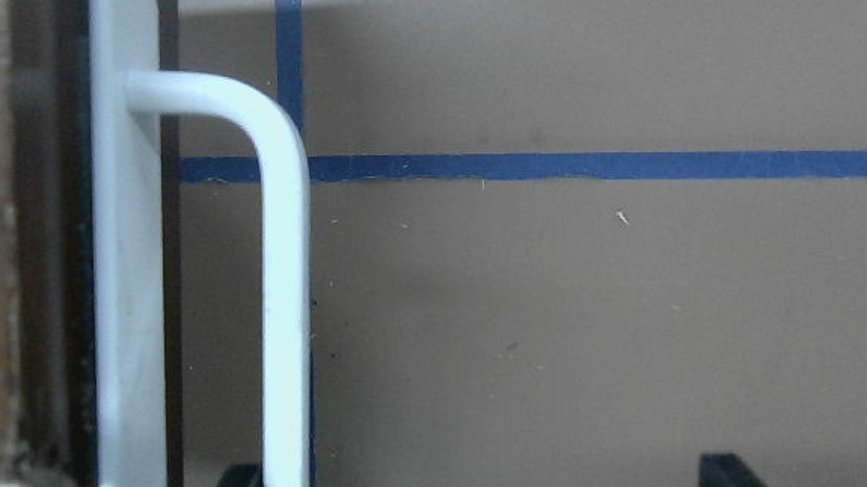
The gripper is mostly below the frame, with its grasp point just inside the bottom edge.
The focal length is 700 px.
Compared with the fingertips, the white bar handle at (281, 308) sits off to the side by 41 mm to the left.
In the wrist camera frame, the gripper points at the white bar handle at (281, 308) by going up.
